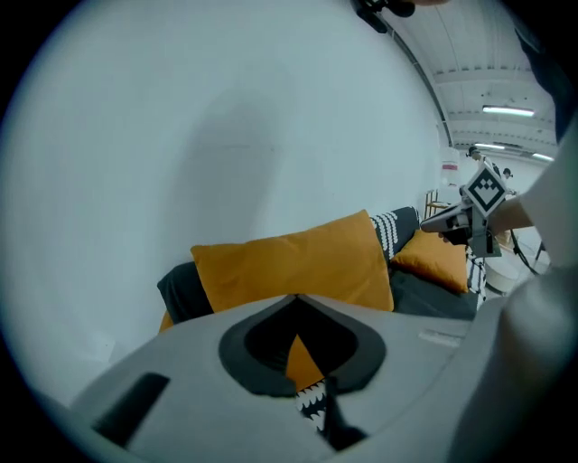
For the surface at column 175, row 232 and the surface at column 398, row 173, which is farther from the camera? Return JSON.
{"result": "surface at column 398, row 173"}
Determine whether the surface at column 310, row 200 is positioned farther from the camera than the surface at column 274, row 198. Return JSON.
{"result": true}
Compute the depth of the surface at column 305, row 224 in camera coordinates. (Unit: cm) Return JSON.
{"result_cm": 46.7}
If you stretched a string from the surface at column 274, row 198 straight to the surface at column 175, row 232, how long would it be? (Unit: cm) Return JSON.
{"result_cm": 28.7}
